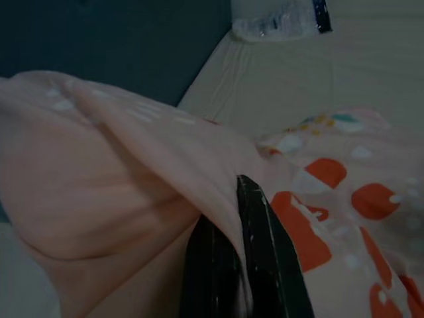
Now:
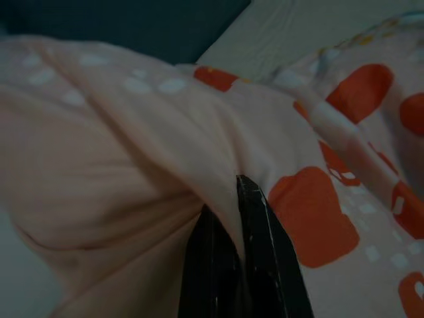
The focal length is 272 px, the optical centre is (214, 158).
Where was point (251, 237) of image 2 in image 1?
on the gripper
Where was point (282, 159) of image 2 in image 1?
hidden
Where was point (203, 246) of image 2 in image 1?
on the gripper
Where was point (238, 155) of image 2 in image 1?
hidden
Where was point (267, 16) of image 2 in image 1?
[222, 74]
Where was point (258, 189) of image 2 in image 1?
on the gripper
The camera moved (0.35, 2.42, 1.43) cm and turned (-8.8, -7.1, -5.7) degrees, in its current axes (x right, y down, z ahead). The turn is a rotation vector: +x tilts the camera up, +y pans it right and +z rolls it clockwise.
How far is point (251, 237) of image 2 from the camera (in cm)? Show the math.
Match in image 1: it moves with the camera, so can't triangulate
Depth by eye ≈ 7.2 cm
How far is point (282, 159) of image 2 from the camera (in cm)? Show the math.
Match in image 1: hidden, so can't triangulate
Depth by eye ≈ 11.7 cm
